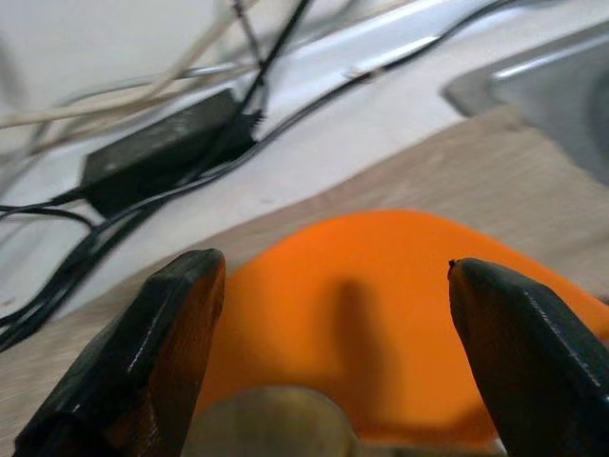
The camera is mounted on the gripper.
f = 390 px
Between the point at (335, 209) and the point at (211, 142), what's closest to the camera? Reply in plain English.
Going with the point at (335, 209).
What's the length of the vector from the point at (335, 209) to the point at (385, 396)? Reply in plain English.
roughly 10.3 centimetres
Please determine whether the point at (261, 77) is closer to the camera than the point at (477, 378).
no
